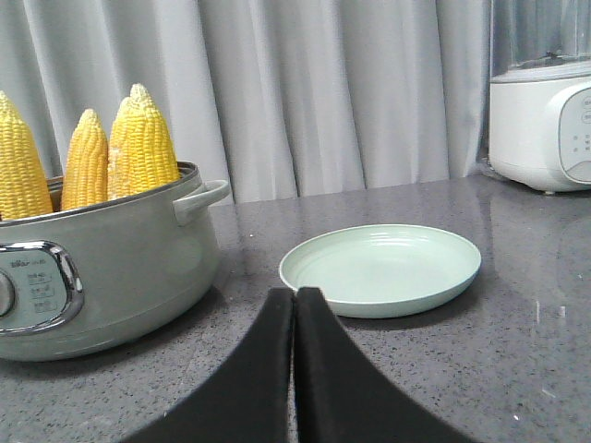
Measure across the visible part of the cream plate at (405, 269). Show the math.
Physical size ≈ 18.8 cm
Edges: (281, 277), (479, 265)
Size in the image = sqrt((479 - 281)^2 + (277 - 265)^2) = 198 px
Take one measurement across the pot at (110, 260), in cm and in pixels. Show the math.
Physical size ≈ 12.2 cm
Edges: (92, 205), (136, 337)
Size in the image = sqrt((136 - 92)^2 + (337 - 205)^2) = 139 px
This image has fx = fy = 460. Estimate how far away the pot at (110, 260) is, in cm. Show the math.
Depth = focal length * physical size / size in the image = 460 * 12.2 / 139 = 40.4 cm
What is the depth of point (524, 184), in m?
0.74
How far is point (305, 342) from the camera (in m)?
0.09
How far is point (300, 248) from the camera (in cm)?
52.6
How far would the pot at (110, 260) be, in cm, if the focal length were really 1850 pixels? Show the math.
Depth = focal length * physical size / size in the image = 1850 * 12.2 / 139 = 162.4 cm
